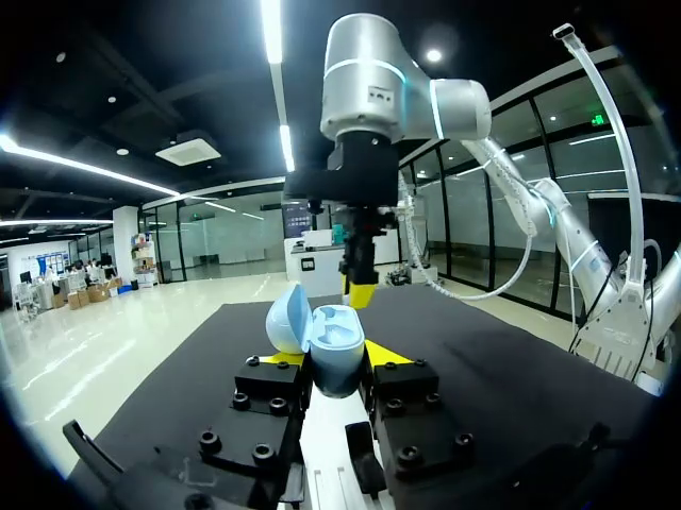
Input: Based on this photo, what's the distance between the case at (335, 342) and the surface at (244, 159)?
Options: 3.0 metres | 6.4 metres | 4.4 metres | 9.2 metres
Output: 4.4 metres
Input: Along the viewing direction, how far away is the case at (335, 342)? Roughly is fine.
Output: 0.1 metres
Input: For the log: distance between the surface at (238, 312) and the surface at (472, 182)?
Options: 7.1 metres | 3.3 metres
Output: 3.3 metres
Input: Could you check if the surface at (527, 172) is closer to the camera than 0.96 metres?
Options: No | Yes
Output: No
